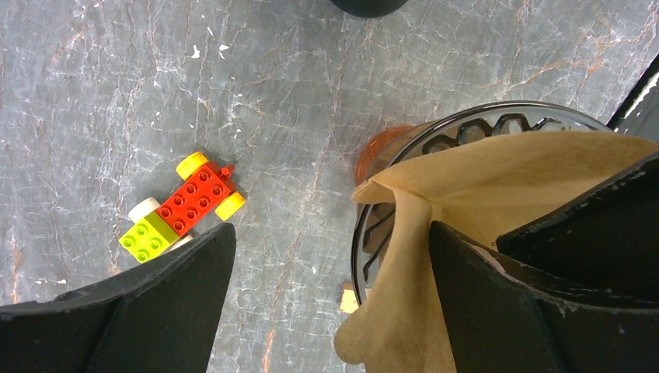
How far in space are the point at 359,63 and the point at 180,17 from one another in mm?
159

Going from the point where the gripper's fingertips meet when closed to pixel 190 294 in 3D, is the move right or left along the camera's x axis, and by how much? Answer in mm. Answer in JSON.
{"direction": "left", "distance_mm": 42}

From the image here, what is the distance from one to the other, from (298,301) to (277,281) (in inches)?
1.16

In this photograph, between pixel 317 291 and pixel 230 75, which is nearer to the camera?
pixel 230 75

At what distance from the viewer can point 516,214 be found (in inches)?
5.35

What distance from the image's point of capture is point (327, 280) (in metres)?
0.334

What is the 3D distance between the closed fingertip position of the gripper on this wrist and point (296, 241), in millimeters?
184

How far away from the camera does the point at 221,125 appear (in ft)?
1.003

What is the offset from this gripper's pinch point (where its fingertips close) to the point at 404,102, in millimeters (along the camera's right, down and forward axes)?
(64, -94, 150)

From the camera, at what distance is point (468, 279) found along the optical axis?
0.104 meters

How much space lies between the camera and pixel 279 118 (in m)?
0.304

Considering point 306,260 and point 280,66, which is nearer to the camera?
point 280,66

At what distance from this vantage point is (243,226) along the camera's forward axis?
12.77 inches

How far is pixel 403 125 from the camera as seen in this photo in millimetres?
303

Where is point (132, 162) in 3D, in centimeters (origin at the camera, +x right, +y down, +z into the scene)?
(-19.0, -2.4, 31.3)

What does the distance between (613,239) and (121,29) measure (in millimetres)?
362

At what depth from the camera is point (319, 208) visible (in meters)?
0.320

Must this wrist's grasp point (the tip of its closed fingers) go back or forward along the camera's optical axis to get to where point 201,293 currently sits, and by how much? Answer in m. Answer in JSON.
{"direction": "back", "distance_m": 0.039}

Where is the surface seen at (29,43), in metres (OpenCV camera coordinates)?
(-0.269, -0.127, 0.294)

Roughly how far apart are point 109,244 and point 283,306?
183 mm

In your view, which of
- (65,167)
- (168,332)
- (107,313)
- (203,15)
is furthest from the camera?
(65,167)

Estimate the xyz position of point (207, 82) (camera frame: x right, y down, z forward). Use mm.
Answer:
(-114, -93, 298)

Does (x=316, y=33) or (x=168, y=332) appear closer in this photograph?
(x=168, y=332)

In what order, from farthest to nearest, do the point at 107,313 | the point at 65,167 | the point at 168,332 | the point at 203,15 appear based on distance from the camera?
the point at 65,167 > the point at 203,15 > the point at 168,332 > the point at 107,313

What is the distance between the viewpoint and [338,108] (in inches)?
11.86

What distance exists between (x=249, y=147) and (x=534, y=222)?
253 mm

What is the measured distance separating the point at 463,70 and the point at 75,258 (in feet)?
1.355
